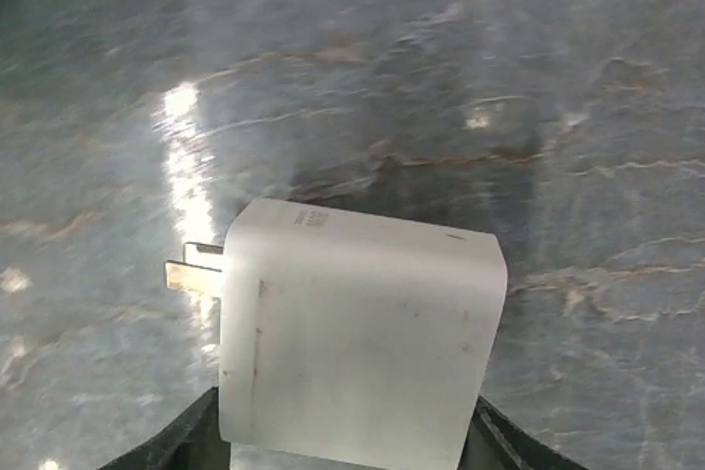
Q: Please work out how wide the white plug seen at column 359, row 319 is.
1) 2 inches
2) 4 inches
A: 1)
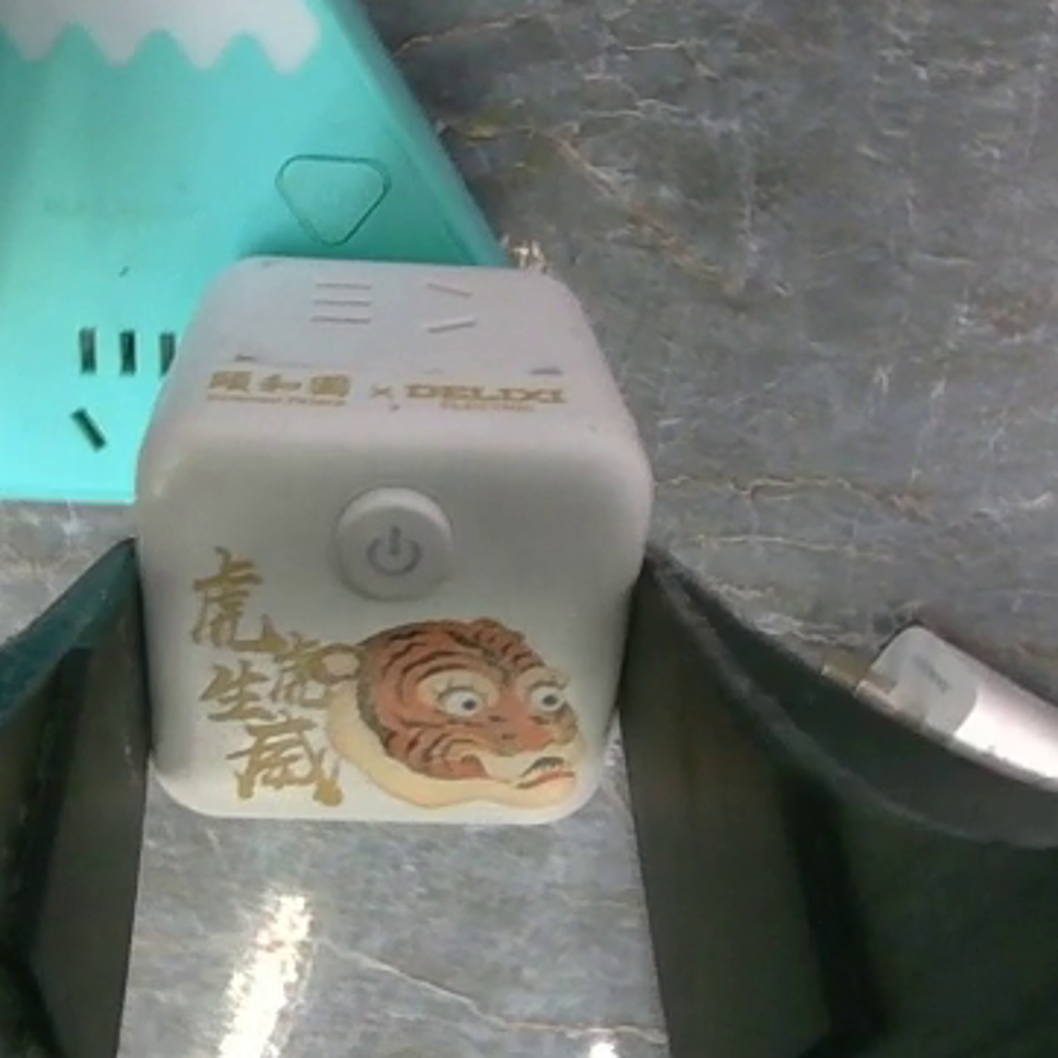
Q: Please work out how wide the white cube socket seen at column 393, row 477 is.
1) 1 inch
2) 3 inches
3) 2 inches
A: 3)
